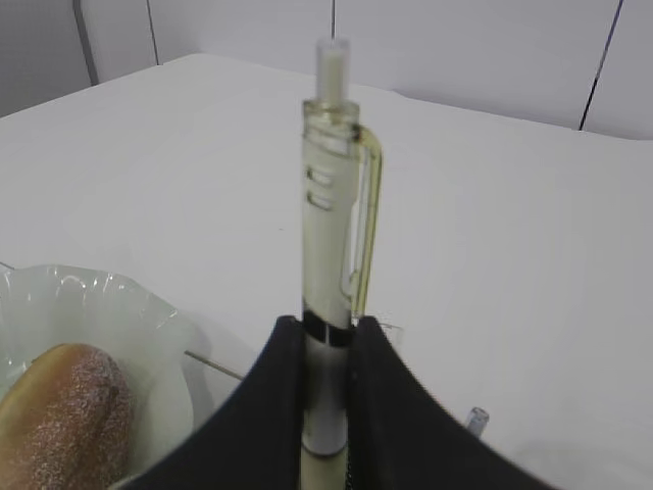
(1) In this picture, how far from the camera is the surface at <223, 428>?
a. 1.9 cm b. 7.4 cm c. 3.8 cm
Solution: b.
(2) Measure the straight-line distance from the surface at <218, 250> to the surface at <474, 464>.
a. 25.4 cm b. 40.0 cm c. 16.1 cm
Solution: b.
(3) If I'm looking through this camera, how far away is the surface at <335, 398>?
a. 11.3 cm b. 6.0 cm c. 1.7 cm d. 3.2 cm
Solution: a.
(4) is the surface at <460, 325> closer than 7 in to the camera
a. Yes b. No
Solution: b.
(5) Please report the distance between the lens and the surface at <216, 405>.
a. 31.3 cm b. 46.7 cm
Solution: a.
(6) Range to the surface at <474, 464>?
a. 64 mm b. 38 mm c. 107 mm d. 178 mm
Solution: a.
